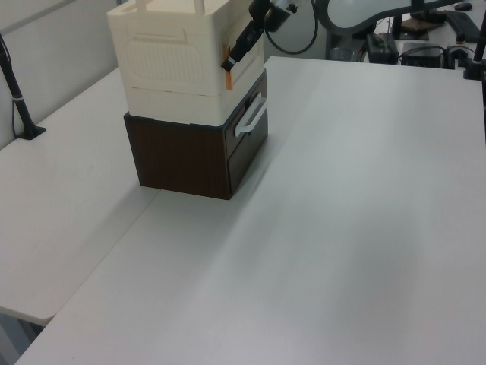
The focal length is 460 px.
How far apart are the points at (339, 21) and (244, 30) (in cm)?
22.9
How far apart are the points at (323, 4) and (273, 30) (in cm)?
16.2
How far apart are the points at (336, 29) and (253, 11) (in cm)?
19.0
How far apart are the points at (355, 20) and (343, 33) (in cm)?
3.6
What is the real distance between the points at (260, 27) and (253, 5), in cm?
4.4
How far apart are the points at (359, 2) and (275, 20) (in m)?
0.19
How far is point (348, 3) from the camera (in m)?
0.76
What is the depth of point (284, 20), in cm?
91.5
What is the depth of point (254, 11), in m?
0.91
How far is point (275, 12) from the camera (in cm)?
88.9
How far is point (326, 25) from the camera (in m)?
0.81
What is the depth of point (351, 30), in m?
0.80
